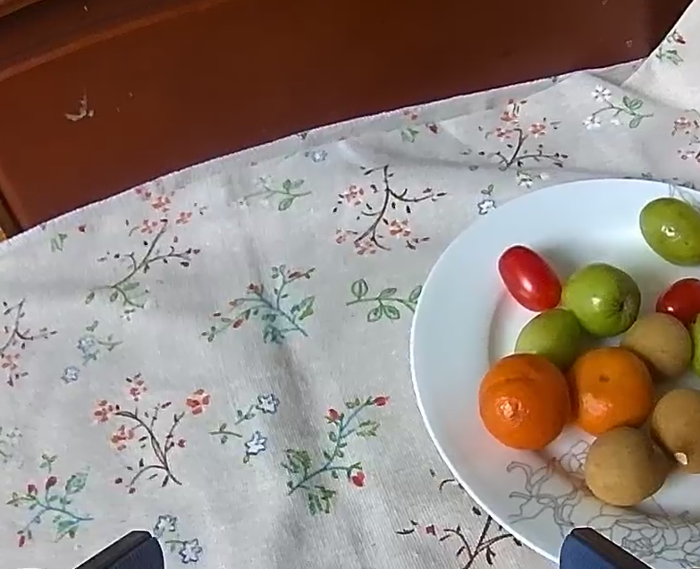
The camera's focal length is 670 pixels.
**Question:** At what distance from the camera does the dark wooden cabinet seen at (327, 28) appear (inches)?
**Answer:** 13.0

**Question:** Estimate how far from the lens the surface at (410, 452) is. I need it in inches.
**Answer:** 9.5

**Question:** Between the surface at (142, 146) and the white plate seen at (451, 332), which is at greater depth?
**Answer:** surface at (142, 146)

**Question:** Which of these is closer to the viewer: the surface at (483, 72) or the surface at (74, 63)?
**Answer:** surface at (74, 63)

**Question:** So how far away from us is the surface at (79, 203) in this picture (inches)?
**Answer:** 14.0

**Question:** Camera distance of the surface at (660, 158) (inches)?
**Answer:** 13.6

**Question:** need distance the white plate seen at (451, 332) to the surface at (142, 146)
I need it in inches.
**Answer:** 7.8

